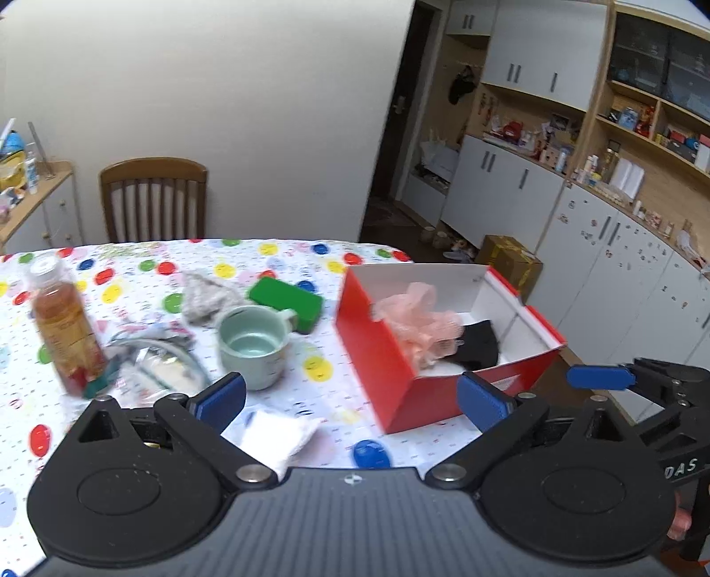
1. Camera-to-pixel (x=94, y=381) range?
26 cm.
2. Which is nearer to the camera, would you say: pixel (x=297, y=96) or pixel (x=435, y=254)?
Pixel (x=297, y=96).
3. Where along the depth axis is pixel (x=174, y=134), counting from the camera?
96 cm.
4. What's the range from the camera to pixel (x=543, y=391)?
147 cm.
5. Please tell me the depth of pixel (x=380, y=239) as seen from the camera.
253 cm.
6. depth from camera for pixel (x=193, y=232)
113 cm.
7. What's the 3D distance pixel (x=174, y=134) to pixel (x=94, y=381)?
103 cm.
